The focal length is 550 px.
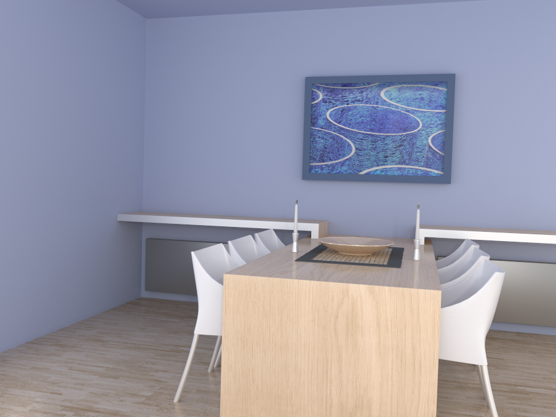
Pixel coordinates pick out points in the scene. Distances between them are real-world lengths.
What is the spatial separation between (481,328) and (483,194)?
2.26 m

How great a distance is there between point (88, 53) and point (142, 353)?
240cm

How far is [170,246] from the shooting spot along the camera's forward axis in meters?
5.16

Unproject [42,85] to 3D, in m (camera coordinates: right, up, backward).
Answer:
(-1.66, 0.87, -3.83)

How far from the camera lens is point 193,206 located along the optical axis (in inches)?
204

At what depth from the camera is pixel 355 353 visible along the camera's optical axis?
2478 millimetres

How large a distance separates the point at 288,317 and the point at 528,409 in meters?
1.45

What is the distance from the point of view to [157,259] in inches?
205

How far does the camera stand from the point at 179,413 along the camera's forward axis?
2720mm

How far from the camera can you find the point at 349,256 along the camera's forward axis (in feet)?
11.1

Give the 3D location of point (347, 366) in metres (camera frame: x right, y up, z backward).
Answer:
(0.32, -0.72, -2.49)

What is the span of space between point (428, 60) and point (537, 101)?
3.02 ft

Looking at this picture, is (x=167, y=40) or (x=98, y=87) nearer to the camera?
(x=98, y=87)

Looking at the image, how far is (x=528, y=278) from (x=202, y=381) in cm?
276

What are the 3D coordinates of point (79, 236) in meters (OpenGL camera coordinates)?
(-1.58, -0.22, -4.32)

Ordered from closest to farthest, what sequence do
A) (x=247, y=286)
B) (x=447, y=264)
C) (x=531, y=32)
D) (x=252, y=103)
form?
(x=247, y=286)
(x=447, y=264)
(x=531, y=32)
(x=252, y=103)

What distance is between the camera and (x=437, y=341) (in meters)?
2.39

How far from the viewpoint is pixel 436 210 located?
4614 millimetres

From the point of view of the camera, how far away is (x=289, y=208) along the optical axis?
16.2 feet

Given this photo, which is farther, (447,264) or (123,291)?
(123,291)

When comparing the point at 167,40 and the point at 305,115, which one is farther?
the point at 167,40

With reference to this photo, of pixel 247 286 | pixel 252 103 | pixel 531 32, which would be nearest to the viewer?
pixel 247 286

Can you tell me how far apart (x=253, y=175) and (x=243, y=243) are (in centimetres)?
138
